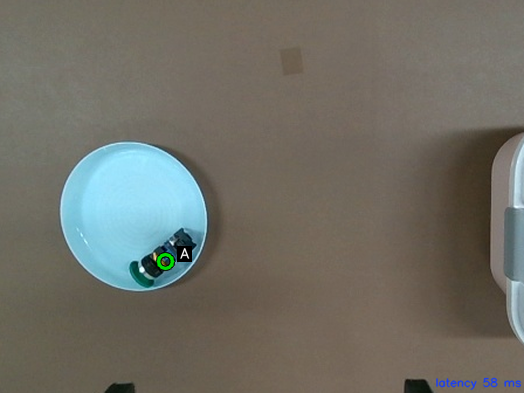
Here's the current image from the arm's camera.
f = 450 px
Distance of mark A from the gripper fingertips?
40.1 cm
